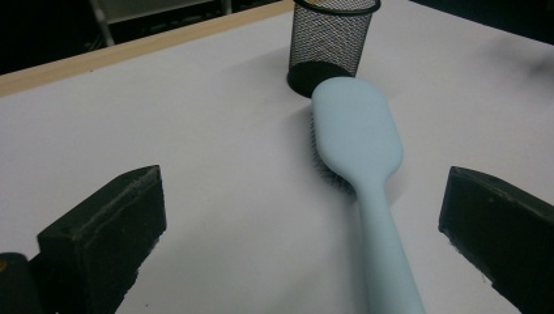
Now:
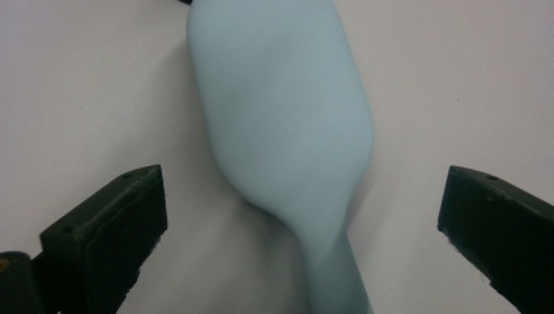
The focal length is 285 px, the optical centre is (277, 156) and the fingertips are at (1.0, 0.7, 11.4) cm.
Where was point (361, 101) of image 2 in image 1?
[395, 136]
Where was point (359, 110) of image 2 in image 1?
[394, 139]
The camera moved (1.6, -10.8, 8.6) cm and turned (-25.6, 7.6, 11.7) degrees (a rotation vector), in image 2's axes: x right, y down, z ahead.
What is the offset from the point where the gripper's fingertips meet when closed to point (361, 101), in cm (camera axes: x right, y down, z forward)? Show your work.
Same point in image 1: (395, 136)
Lens distortion: small
With the camera's turn undone = (395, 136) rotated by (25.6, -7.6, -11.7) degrees = (346, -25)
Disparity in y = -25 - 101 = -126 px
Pixels from centre = -25 - 156 = -181 px
Depth = (focal length * move down - pixels from centre * move ahead) / disparity = (285 * (-10.8) - (-181) * 8.6) / (-126) = (-3078 - (-1556.6)) / (-126) = -1521.4 / (-126) = 12.1 cm
Right of the camera = (x - centre x) * depth / focal length = (361 - 277) * 12.1 / 285 = 3.6 cm
Down from the camera = (y - centre y) * depth / focal length = (101 - 156) * 12.1 / 285 = -2.3 cm
Offset = (right, down, depth) - fingertips = (3.6, -2.3, 12.1) - (1.0, 0.7, 11.4) = (2.6, -3.0, 0.7) cm
If I closed now, would that point be between the fingertips? no
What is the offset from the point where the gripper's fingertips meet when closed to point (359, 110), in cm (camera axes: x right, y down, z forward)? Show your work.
Same point in image 1: (394, 139)
Lens distortion: small
With the camera's turn undone = (394, 139) rotated by (25.6, -7.6, -11.7) degrees = (346, -21)
Disparity in y = -21 - 110 = -131 px
Pixels from centre = -21 - 156 = -177 px
Depth = (focal length * move down - pixels from centre * move ahead) / disparity = (285 * (-10.8) - (-177) * 8.6) / (-131) = (-3078 - (-1522.2)) / (-131) = -1555.8 / (-131) = 11.9 cm
Right of the camera = (x - centre x) * depth / focal length = (359 - 277) * 11.9 / 285 = 3.4 cm
Down from the camera = (y - centre y) * depth / focal length = (110 - 156) * 11.9 / 285 = -1.9 cm
Offset = (right, down, depth) - fingertips = (3.4, -1.9, 11.9) - (1.0, 0.7, 11.4) = (2.4, -2.6, 0.5) cm
If I closed now, would that point be between the fingertips? no
